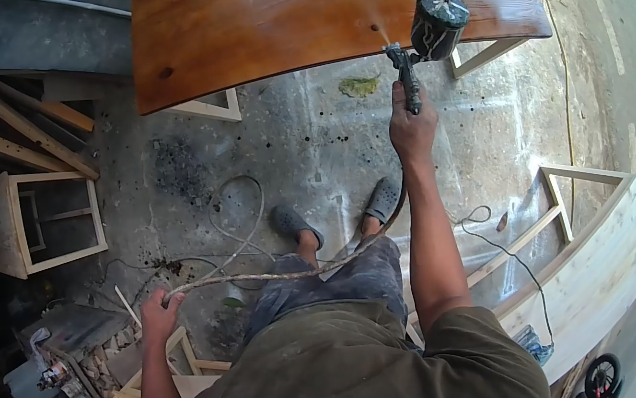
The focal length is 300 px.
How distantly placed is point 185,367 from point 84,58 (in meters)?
1.902

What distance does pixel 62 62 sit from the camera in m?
0.789

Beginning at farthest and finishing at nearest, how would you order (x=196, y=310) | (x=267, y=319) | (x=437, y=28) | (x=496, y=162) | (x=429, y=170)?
(x=196, y=310)
(x=496, y=162)
(x=267, y=319)
(x=429, y=170)
(x=437, y=28)

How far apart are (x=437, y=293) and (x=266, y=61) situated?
582mm

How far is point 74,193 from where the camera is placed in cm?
158.6

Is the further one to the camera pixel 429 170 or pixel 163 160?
pixel 163 160

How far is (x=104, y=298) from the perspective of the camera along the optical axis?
1.780m

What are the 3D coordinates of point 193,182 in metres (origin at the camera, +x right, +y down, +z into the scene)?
(-0.639, -0.074, 1.416)

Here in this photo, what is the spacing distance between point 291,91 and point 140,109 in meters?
0.802

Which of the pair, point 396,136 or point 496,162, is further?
point 496,162

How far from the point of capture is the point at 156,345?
1.559 feet

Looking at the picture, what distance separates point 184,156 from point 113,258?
0.933 meters

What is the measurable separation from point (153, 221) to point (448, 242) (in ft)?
4.952

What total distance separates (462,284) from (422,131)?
251mm

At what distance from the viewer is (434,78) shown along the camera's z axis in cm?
123.9

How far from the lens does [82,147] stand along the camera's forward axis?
1461mm

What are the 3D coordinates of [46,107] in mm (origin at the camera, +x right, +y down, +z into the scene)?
(-1480, -454, 1031)

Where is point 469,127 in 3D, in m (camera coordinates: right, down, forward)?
(0.746, -0.326, 1.276)

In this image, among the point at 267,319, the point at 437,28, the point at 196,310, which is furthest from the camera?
the point at 196,310

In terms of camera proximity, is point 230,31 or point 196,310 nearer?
point 230,31

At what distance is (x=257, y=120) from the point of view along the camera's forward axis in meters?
1.348

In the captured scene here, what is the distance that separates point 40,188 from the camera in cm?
161.6

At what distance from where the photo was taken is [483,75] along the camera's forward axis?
47.73 inches
